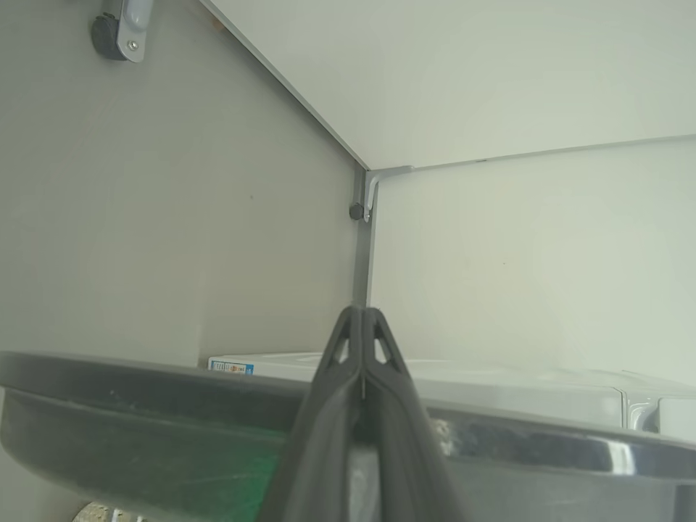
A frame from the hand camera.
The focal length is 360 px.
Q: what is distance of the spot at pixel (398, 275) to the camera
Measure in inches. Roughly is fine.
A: 42in.
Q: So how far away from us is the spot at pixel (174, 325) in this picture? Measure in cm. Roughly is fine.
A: 59cm.
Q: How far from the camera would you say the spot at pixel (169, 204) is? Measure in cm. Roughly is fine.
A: 60cm.
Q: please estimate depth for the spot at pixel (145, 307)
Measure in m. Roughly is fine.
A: 0.55m.
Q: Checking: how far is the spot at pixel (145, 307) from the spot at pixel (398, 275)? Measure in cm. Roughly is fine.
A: 69cm.
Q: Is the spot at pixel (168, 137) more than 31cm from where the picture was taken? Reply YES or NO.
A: YES.
